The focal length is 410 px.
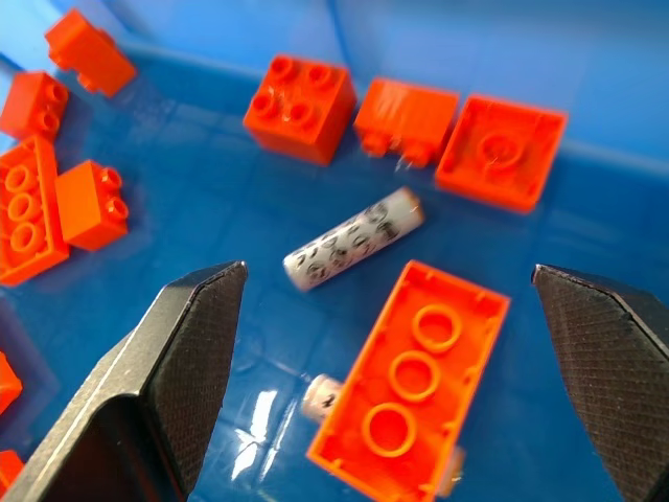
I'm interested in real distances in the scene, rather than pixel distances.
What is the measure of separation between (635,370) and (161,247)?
0.154 meters

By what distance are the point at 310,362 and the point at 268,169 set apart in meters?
0.075

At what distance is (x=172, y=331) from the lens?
2.63 inches

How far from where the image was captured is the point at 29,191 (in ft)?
0.597

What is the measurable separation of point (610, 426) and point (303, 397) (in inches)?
3.27

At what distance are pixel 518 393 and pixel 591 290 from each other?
4.4 centimetres

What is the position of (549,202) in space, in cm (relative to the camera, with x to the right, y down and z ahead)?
(6.9, -1.5, 12.8)

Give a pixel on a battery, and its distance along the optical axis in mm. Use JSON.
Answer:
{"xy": [352, 237], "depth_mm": 136}

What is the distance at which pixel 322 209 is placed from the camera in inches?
5.91

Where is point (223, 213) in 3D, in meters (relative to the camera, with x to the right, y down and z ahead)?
(-0.041, -0.014, 0.161)

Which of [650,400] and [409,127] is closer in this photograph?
[650,400]

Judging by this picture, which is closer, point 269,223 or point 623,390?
point 623,390

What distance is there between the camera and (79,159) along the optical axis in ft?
0.636

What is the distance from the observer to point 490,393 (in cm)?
11.4

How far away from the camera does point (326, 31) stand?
0.135 meters

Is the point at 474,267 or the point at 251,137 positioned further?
the point at 251,137

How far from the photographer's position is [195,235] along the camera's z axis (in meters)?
0.162

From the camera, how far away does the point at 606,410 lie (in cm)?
7.4
